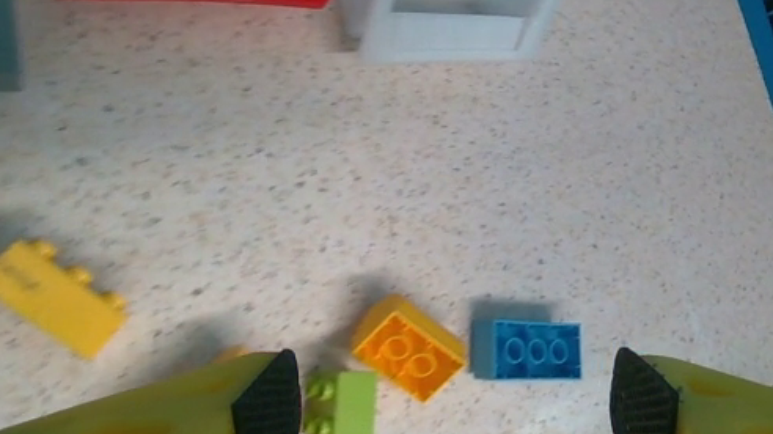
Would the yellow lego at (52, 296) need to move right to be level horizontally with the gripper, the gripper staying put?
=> Yep
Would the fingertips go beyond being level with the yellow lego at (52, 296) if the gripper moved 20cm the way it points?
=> Yep
